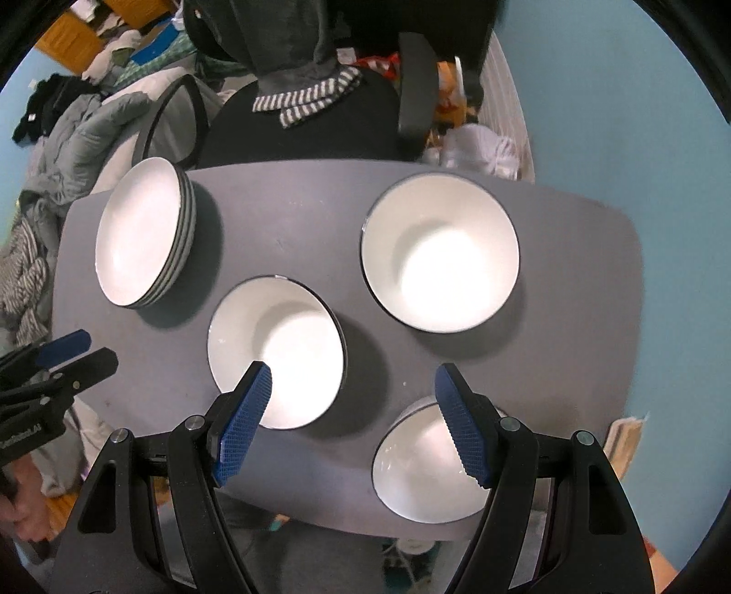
As far as I can tell, pixel (396, 247) is eight inches from the camera.
The distance separating pixel (396, 247) and pixel (577, 216) is roughly seven inches.
Pixel (528, 253) and pixel (242, 272) sit about ten inches from each other.
From the viewpoint of this photo, pixel (405, 164) is nine inches away.
